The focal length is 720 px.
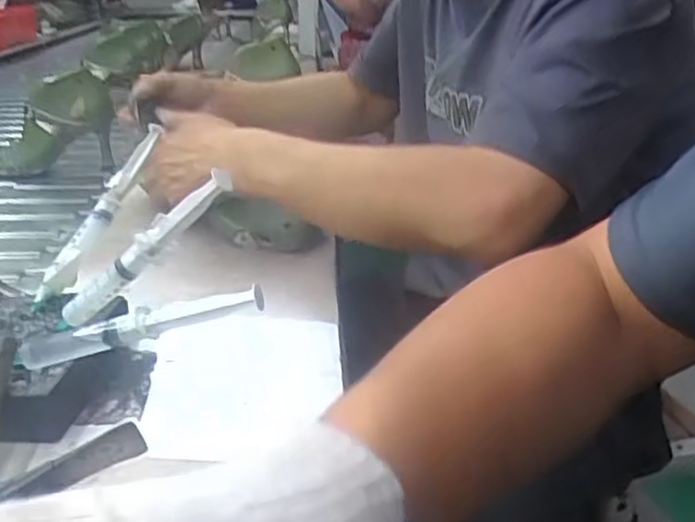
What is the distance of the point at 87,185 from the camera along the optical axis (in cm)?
109.7

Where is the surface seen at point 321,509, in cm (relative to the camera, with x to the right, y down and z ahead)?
(-0.7, 6.6, 19.1)

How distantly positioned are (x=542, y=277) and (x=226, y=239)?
405 millimetres

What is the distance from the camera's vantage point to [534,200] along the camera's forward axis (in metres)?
0.56

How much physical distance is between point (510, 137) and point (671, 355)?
0.25m

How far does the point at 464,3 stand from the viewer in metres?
0.77

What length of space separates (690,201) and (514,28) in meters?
0.40

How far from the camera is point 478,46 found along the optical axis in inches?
29.40

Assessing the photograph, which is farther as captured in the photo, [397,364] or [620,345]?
[620,345]

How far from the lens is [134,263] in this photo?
0.44m

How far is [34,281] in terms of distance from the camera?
30.37 inches

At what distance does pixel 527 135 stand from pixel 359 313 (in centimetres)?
43.4

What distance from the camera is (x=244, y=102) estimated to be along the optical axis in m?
0.89

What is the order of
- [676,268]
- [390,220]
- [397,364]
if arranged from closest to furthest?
[397,364] < [676,268] < [390,220]

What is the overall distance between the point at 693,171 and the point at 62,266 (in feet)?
1.34

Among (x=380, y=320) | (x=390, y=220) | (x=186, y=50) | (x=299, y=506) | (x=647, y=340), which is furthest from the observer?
(x=186, y=50)

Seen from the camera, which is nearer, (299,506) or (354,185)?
(299,506)

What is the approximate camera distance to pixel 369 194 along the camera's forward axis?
59.2cm

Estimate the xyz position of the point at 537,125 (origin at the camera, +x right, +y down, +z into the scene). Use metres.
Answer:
(0.148, -0.106, 0.565)

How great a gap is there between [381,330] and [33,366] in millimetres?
584

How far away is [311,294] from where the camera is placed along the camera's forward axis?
61.8 cm

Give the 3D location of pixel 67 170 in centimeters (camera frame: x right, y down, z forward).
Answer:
(-43.9, -14.2, 113.4)

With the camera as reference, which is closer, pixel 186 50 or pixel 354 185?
pixel 354 185
